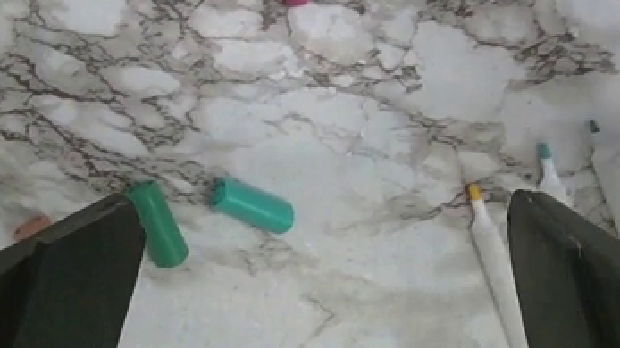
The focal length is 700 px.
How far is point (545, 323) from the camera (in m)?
0.124
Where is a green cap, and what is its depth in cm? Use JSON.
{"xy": [161, 231], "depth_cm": 24.6}
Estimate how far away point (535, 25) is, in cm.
33.2
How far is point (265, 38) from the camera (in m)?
0.267
